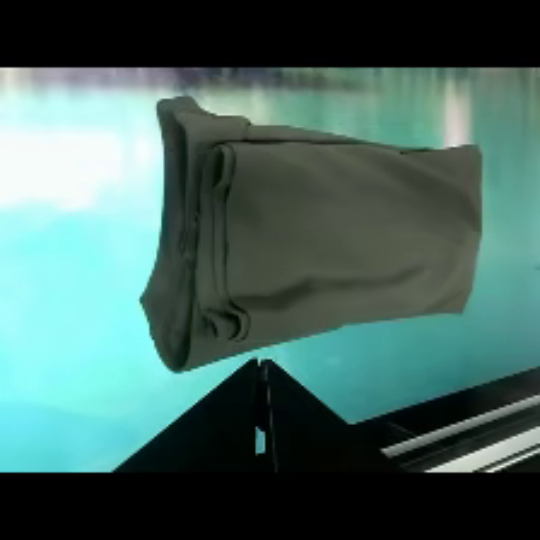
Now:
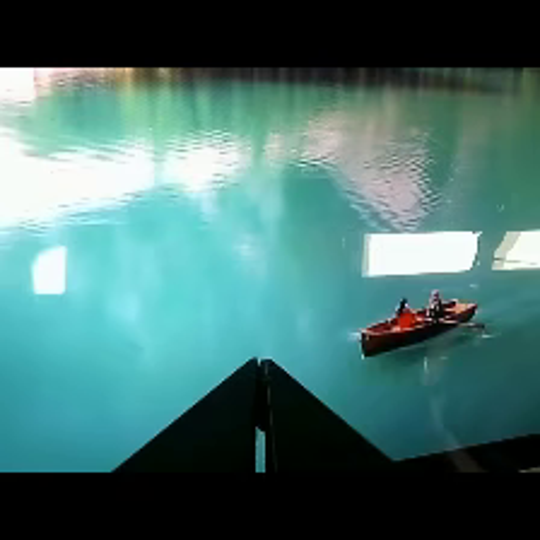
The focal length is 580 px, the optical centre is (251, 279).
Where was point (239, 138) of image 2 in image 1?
[110, 138]
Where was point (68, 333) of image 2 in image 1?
out of view
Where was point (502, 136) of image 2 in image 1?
[365, 125]
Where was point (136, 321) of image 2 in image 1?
[18, 329]
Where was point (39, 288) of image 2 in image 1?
out of view
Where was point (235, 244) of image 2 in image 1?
[115, 244]
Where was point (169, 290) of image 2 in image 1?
[51, 295]
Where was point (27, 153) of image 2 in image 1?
out of view
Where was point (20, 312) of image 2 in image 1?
out of view
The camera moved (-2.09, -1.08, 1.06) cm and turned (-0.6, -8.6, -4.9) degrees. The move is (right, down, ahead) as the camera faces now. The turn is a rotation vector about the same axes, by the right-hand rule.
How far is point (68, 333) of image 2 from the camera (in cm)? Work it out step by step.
Match in image 1: out of view, so can't triangulate
Estimated depth: about 39.8 cm
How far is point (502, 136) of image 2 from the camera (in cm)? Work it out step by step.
Match in image 1: (365, 125)
Lens distortion: small
Corrected for the turn = (365, 125) rotated by (0.6, 8.6, 4.9) degrees = (473, 126)
Shift in x = 473 - 502 = -29 px
Pixels from centre = 473 - 251 = 222 px
Depth = (focal length * move right - pixels from centre * move ahead) / shift = (580 * (-2.09) - 222 * 1.06) / (-29) = (-1212.2 - 235.32) / (-29) = -1447.52 / (-29) = 49.9 cm
